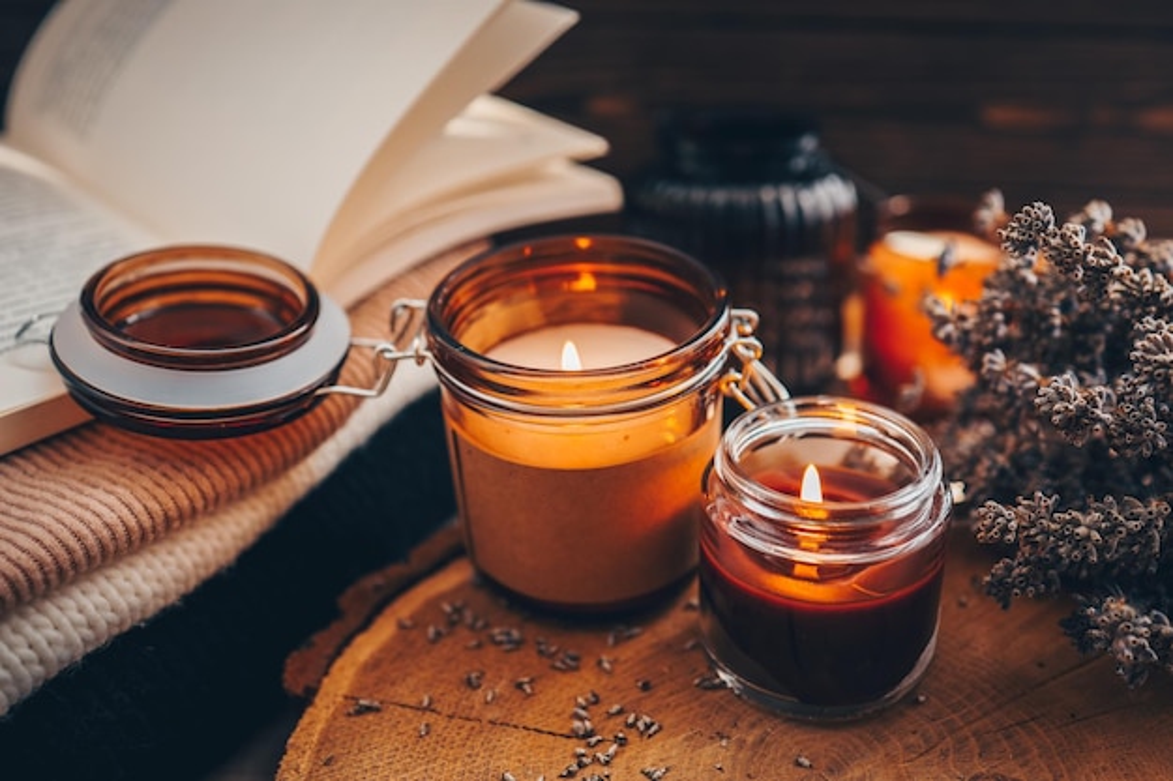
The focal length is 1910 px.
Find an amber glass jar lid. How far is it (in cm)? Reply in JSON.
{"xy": [197, 343], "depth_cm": 58.4}
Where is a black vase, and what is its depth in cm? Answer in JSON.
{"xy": [759, 229], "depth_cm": 65.6}
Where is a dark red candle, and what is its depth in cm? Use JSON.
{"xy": [823, 566], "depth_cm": 51.5}
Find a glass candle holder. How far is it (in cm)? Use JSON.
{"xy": [587, 416], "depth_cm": 52.7}
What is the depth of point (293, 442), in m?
0.570
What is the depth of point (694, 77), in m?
0.768
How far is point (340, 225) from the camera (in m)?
0.606
